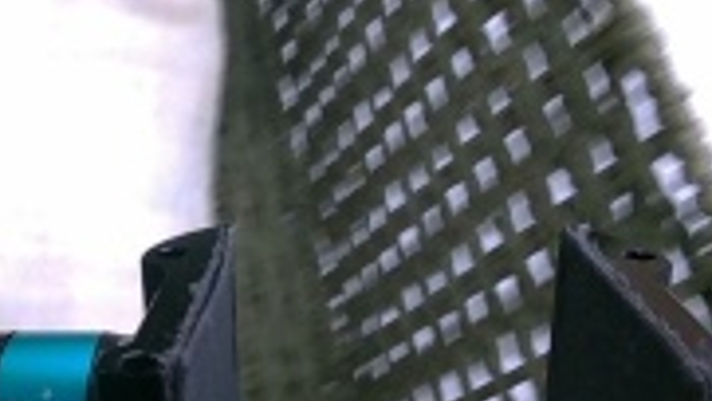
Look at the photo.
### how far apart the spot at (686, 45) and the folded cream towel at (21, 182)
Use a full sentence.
The estimated distance from the folded cream towel at (21, 182) to the spot at (686, 45) is 33.9 cm.

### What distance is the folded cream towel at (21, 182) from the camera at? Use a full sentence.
The camera sees the folded cream towel at (21, 182) at a depth of 18.7 cm.

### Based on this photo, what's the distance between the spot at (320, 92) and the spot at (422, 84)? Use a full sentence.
The real-world distance between the spot at (320, 92) and the spot at (422, 84) is approximately 4.6 cm.

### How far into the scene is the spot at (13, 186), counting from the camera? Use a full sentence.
From the viewpoint of this photo, the spot at (13, 186) is 18.6 cm away.

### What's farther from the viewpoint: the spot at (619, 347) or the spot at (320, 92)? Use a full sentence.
Of the spot at (619, 347) and the spot at (320, 92), the one farther from the camera is the spot at (320, 92).

